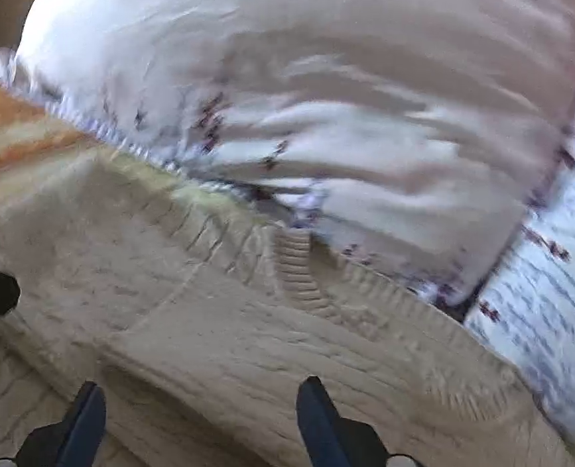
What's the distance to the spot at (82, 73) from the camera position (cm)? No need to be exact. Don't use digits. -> Thirty-one centimetres
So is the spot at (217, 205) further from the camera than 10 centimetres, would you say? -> Yes
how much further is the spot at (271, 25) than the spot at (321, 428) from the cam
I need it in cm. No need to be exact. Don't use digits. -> Sixteen centimetres
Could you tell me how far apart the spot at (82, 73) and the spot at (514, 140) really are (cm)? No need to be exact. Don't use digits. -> Thirty-five centimetres
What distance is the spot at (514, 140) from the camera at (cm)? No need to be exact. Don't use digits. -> Twenty-six centimetres
